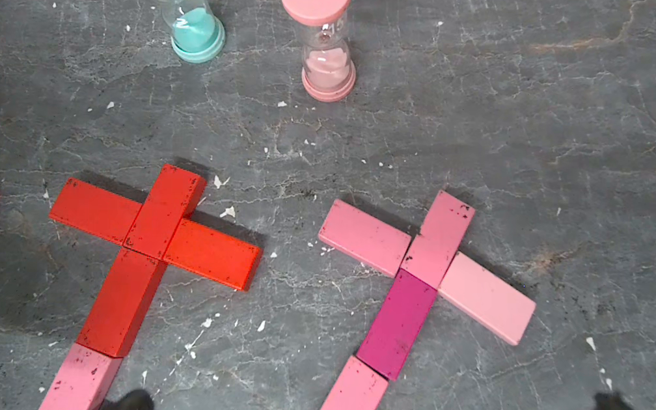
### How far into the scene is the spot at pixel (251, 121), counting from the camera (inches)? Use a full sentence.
In this image, the depth of the spot at pixel (251, 121) is roughly 13.8in.

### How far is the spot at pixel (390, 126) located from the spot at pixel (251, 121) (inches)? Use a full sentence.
As the crow flies, the spot at pixel (390, 126) to the spot at pixel (251, 121) is 4.3in.

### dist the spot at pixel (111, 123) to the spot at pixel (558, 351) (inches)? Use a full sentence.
The Euclidean distance from the spot at pixel (111, 123) to the spot at pixel (558, 351) measures 14.3in.

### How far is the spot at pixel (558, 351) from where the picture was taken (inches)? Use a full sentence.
The image puts the spot at pixel (558, 351) at a depth of 11.2in.

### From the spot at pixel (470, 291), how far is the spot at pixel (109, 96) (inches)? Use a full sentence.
As the crow flies, the spot at pixel (470, 291) to the spot at pixel (109, 96) is 12.3in.

